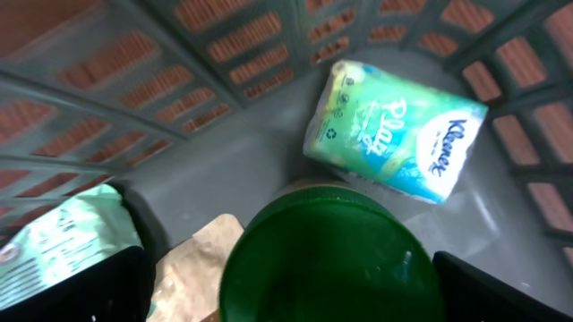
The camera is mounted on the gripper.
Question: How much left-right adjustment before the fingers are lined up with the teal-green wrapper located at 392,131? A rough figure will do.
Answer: Right by 5 cm

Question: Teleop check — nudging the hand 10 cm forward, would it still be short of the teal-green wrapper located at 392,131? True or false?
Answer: False

